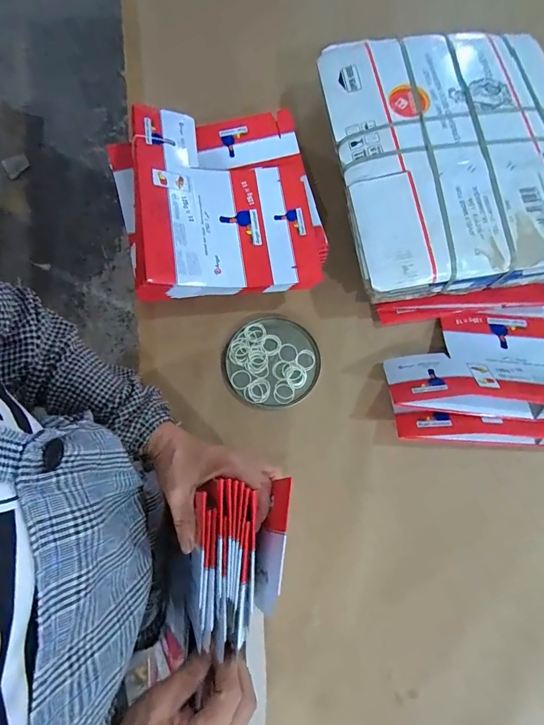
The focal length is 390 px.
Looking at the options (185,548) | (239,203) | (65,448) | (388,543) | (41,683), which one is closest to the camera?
(41,683)

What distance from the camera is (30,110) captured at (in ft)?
5.973

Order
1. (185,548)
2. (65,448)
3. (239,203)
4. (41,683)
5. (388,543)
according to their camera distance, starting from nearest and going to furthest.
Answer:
(41,683) < (65,448) < (185,548) < (388,543) < (239,203)

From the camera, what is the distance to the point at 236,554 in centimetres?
31.4

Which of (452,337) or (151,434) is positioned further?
(452,337)

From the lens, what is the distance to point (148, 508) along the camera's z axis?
441 mm

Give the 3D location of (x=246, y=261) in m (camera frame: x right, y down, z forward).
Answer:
(-0.044, -0.175, 0.677)

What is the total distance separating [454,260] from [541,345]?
0.792 feet

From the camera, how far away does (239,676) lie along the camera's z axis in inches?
12.15

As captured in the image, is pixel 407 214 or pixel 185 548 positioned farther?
pixel 407 214

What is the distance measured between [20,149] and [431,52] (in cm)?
165.0

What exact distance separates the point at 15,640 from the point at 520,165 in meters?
0.901

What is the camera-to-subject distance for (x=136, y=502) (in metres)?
0.385

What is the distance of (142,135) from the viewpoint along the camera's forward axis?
0.685 meters

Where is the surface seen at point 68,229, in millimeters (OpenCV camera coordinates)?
(-840, -549, 1603)

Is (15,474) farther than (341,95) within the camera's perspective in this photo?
No

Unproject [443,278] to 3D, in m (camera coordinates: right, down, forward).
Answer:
(0.289, -0.142, 0.656)

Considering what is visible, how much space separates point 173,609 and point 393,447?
416mm

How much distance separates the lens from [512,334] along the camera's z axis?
73.0 centimetres

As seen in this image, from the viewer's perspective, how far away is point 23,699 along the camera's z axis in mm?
192

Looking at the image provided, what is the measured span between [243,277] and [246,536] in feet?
1.466

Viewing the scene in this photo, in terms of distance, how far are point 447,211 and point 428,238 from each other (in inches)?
2.36

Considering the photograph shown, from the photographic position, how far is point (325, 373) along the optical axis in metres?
0.706
